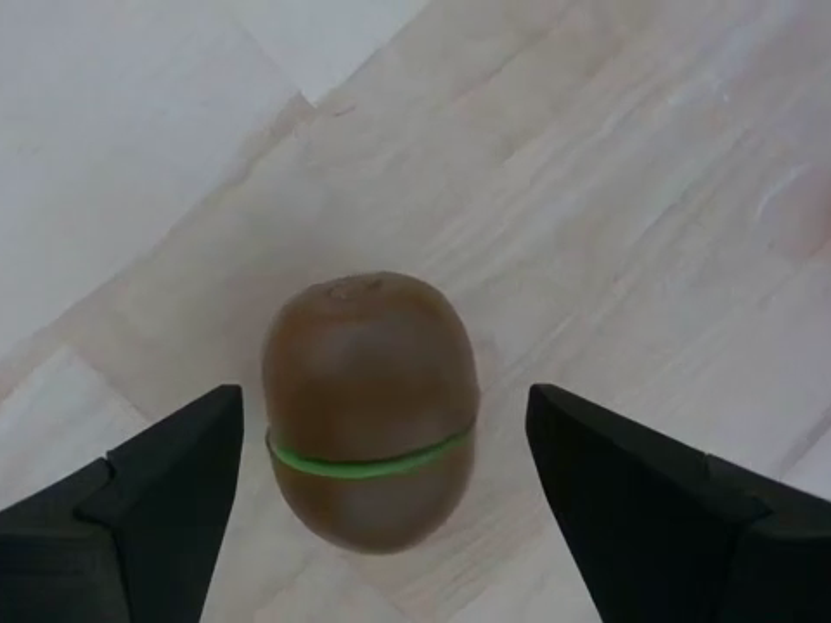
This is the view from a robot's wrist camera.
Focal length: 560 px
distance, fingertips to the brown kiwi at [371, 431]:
1 centimetre
